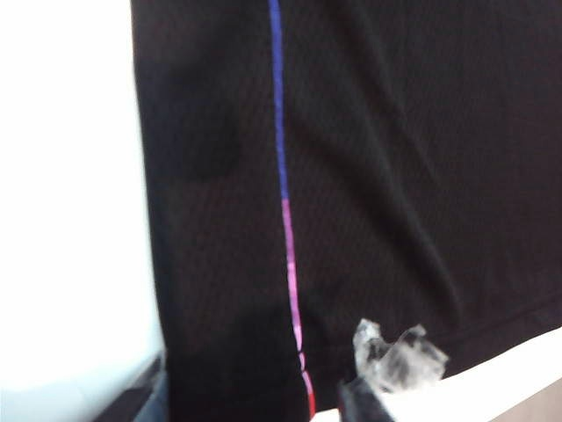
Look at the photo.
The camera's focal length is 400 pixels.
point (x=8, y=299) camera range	7.8 centimetres
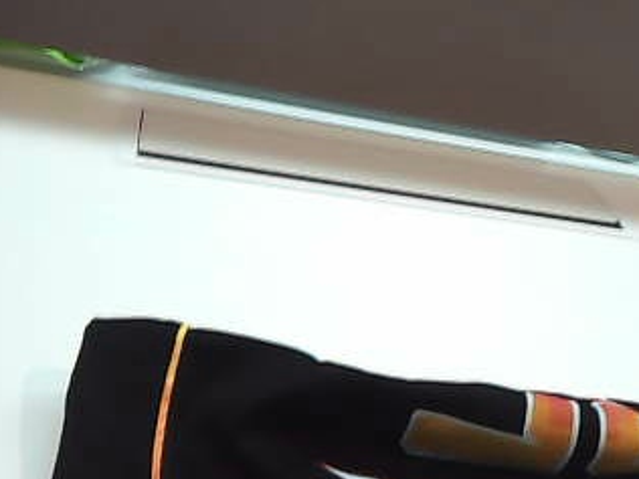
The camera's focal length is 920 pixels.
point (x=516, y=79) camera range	77.2 centimetres
